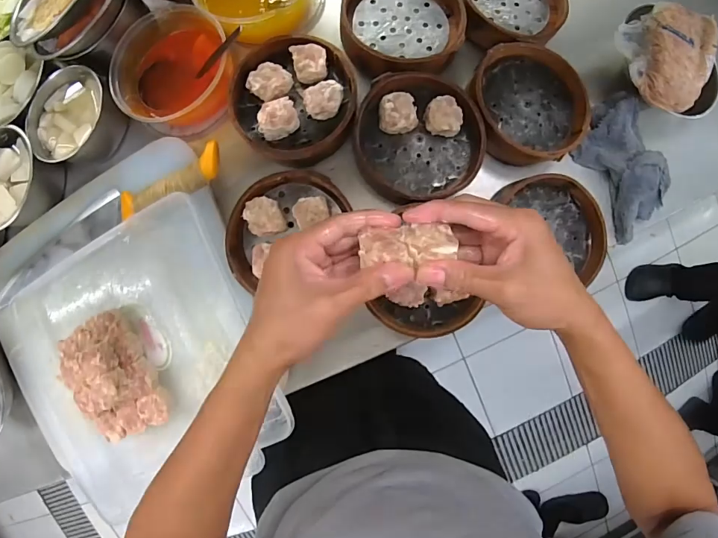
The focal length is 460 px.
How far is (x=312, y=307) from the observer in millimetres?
315

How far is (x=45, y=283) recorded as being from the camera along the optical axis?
1.633 ft

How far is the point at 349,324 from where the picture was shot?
55.3 centimetres

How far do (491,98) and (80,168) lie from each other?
1.770 feet

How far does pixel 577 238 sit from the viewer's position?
0.506 meters

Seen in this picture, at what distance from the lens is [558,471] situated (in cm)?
136.4

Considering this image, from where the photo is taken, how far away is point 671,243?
1.354 m

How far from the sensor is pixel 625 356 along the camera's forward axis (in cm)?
30.9

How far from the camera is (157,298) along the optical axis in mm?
509

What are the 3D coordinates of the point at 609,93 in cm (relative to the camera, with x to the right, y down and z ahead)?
(36.2, -26.2, 56.4)

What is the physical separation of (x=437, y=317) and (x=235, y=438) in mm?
270

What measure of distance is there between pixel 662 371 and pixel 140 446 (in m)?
1.637

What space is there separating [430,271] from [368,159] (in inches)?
8.31

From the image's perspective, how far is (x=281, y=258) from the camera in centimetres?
32.5

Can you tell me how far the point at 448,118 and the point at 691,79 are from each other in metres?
0.339

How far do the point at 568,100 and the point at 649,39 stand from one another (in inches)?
5.73

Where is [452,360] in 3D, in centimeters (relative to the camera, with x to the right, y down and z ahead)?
(28.6, 27.8, 136.4)

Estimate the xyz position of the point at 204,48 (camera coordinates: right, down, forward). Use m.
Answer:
(-0.191, -0.272, 0.494)
